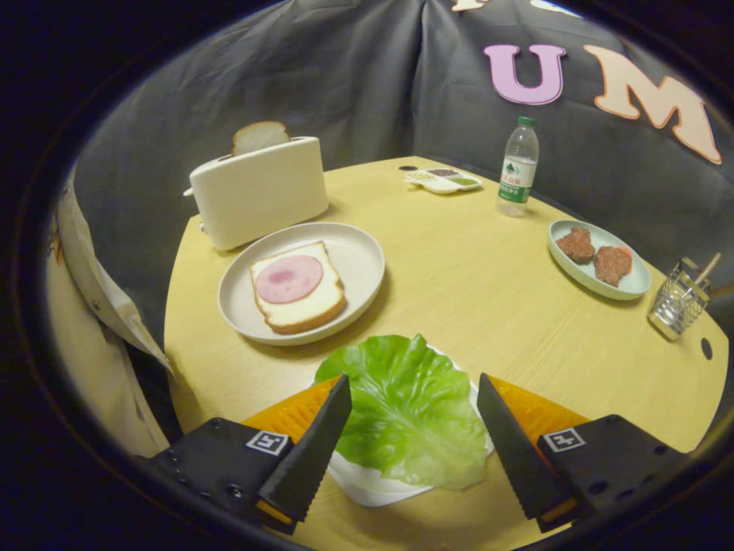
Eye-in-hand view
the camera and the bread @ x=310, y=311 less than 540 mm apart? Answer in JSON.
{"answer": true}

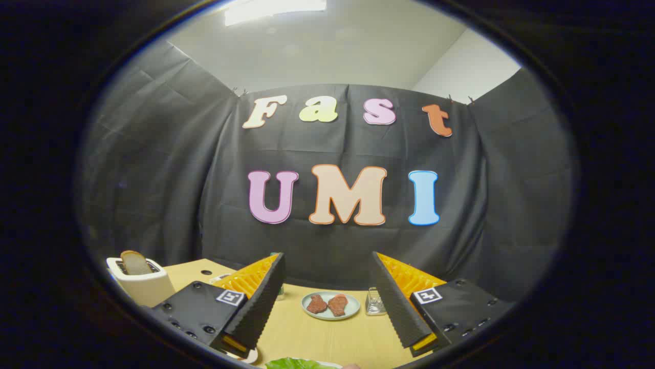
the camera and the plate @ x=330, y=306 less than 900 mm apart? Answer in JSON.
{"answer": true}

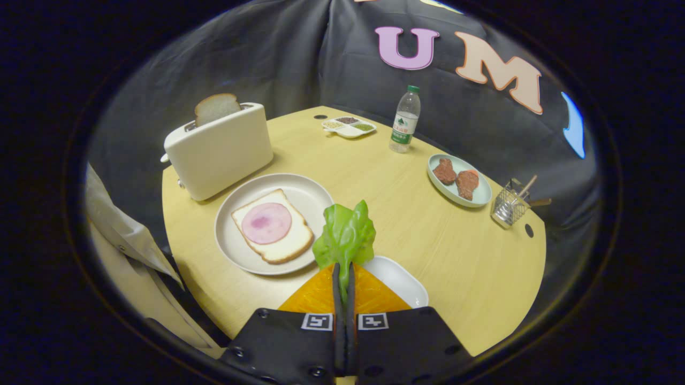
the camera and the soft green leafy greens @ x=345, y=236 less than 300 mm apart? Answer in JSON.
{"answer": true}

